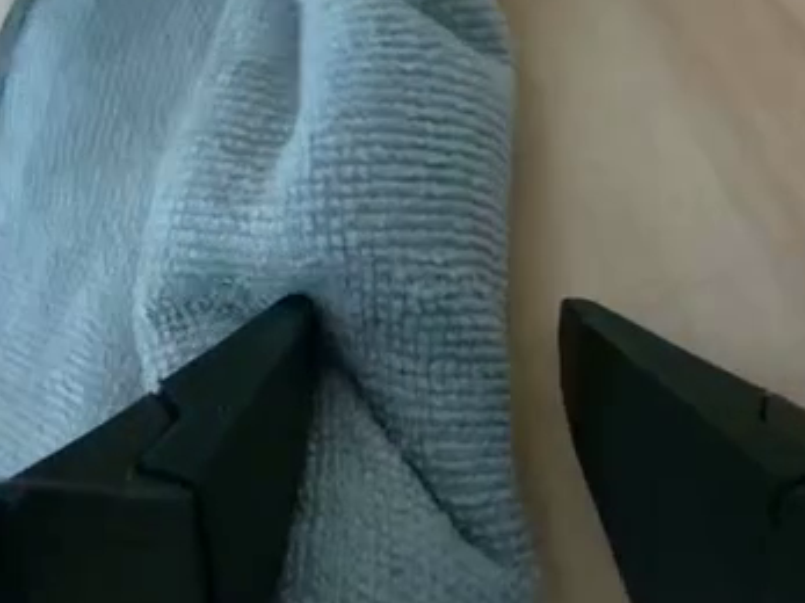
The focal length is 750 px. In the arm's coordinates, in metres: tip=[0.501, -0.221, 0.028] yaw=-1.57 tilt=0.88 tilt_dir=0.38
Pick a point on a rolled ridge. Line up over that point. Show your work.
Rolled ridge: pixel (397, 124)
Spot straight below the gripper: (437, 329)
Error right in the image ≈ 0.000 m
Error up in the image ≈ 0.026 m
Image right, in the arm's axes = (cos(yaw), sin(yaw)) = (cos(-1.57), sin(-1.57)) = (0.001, -1.000)
Image up, in the arm's axes = (-sin(yaw), cos(yaw)) = (1.000, 0.001)
Move = error right × image right + error up × image up = 0.000 × (0.001, -1.000) + 0.026 × (1.000, 0.001) = (0.026, 0.000) m
New position = tip + move = (0.501, -0.221) + (0.026, 0.000) = (0.527, -0.221) m
Length of the move = √(0.026² + 0.000²) = 0.026 m
Lined up already (within 0.02 m)? 0.026 ≥ 0.02, so no
